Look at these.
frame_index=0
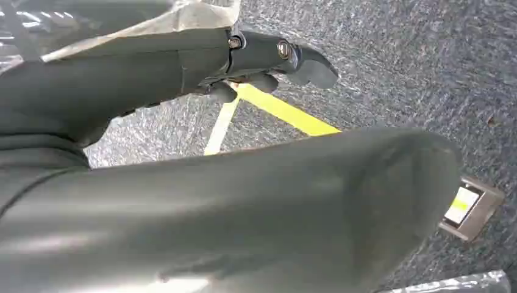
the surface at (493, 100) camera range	0.484 m.
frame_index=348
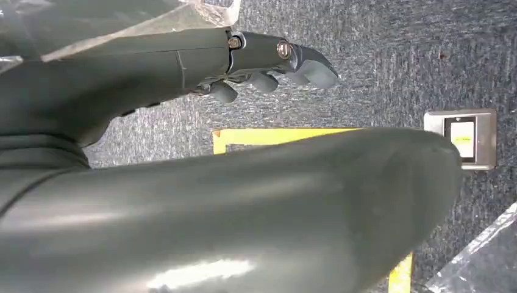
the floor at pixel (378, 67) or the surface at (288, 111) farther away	The surface at (288, 111).
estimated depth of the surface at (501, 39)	0.480 m.
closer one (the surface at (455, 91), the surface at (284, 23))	The surface at (455, 91).
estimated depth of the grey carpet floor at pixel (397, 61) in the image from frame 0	0.547 m.
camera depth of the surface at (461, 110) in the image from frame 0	0.508 m.
